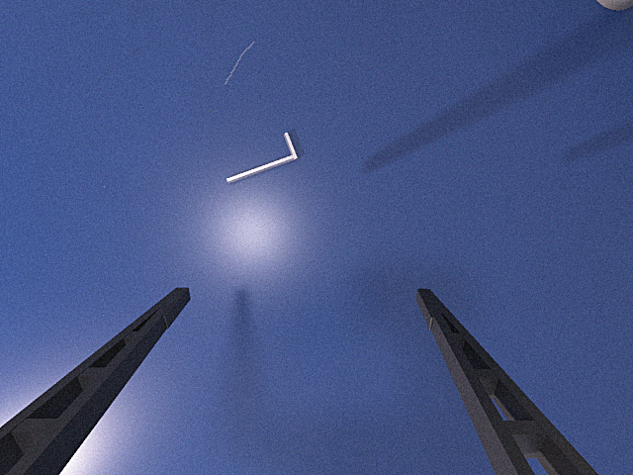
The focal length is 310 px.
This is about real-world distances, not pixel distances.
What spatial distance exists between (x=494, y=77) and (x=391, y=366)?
18.0cm

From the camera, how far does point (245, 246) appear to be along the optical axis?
171 mm

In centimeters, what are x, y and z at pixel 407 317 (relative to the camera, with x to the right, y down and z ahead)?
(5.2, 4.5, 17.0)

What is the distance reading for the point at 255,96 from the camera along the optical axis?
0.177m

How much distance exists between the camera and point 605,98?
180 millimetres

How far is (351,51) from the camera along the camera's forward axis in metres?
0.179

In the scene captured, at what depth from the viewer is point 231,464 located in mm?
164

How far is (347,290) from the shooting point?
0.561 feet

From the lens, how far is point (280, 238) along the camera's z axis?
0.564ft

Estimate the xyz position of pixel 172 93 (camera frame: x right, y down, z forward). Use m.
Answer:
(-0.080, -0.080, 0.176)

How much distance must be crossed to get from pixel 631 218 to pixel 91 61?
325mm

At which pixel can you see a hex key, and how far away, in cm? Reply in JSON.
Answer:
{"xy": [269, 164], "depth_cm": 17.2}

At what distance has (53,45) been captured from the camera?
0.177 m

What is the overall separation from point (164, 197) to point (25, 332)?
0.324 ft

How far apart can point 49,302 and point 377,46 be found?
9.03 inches
